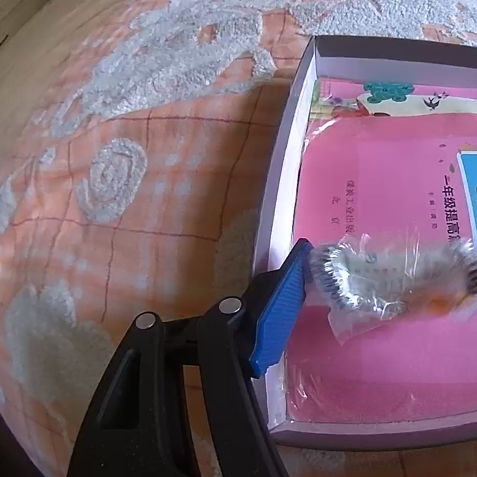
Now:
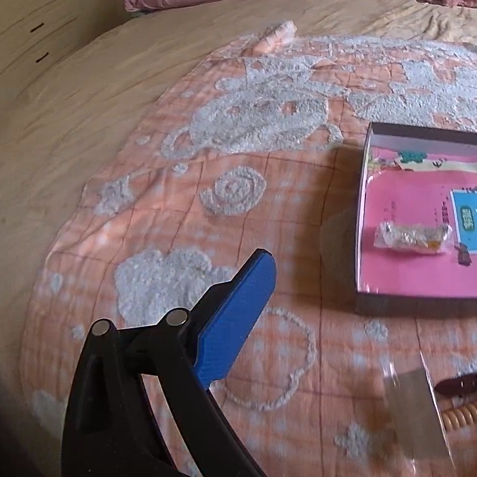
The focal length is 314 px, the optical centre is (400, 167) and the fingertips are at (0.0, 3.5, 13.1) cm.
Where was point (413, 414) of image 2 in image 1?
out of view
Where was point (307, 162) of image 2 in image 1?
[206, 116]
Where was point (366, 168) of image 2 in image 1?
[305, 115]
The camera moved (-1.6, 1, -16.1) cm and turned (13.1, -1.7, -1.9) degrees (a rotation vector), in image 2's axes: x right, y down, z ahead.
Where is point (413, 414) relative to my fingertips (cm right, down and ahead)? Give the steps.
Match in image 1: out of view, so can't triangulate
Depth by eye ~ 15.9 cm
Right of the camera ~ 0.9 cm
Down from the camera ~ 16.2 cm
From the fingertips = (right, down, depth) - fingertips = (0.9, 16.2, 15.9) - (0.0, 3.5, 13.1) = (0.9, 12.7, 2.8) cm
If I closed now, would that point be between the fingertips? no
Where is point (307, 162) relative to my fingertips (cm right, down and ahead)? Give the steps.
Match in image 1: (206, 116)
Lens distortion: too large to triangulate
Depth by eye ~ 34.7 cm
Right of the camera ~ -10.6 cm
Down from the camera ~ -0.7 cm
From the fingertips = (right, down, depth) - fingertips = (-10.6, -0.7, 34.7) - (0.0, 3.5, 13.1) = (-10.6, -4.2, 21.6) cm
If I closed now, would that point be between the fingertips? no
